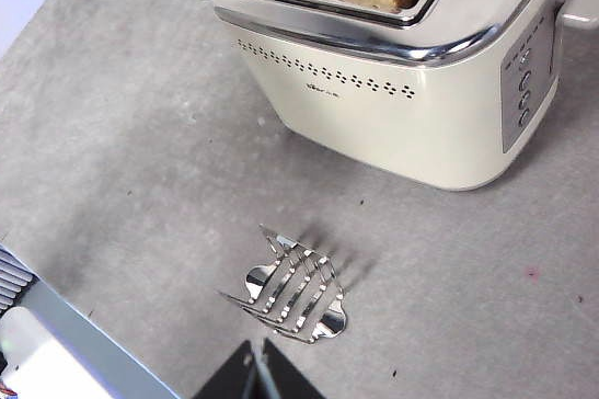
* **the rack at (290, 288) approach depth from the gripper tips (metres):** 0.322
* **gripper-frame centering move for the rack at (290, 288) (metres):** right: 0.032 / down: 0.126
